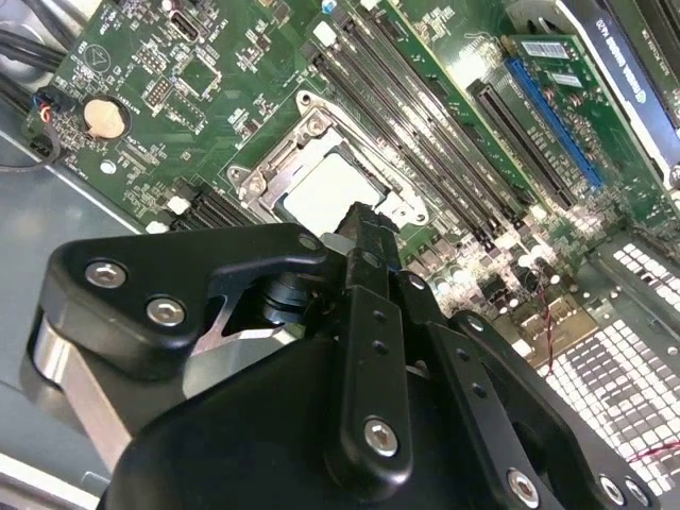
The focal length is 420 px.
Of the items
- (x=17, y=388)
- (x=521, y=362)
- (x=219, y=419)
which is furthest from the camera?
(x=17, y=388)

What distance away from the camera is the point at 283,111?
0.219 meters

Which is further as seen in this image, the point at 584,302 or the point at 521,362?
the point at 584,302

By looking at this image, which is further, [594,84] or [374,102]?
[374,102]

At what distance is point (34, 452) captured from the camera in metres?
0.128

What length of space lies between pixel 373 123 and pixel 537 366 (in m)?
0.180

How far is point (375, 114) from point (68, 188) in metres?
0.168

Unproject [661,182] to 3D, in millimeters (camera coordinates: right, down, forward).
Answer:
(129, -28, 167)

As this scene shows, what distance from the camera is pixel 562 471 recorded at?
3.25 inches

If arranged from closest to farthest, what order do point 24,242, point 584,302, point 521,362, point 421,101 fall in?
point 521,362 < point 24,242 < point 421,101 < point 584,302

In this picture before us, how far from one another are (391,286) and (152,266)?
2.70 inches

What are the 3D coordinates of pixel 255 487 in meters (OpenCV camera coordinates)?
(-0.011, 0.030, 0.054)

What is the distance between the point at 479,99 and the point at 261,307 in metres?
0.166

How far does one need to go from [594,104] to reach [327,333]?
145 mm

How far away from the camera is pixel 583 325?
258mm

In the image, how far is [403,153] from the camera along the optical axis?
22.9 cm

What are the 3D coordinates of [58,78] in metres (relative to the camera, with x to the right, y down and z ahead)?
(-0.140, -0.088, 0.208)

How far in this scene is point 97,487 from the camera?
0.134 m

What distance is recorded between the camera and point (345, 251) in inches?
5.10

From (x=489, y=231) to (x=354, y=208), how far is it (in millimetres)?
121

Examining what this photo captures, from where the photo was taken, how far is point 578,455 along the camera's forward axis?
0.267ft

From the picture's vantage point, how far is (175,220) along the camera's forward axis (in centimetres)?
23.2

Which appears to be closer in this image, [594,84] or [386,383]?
[386,383]
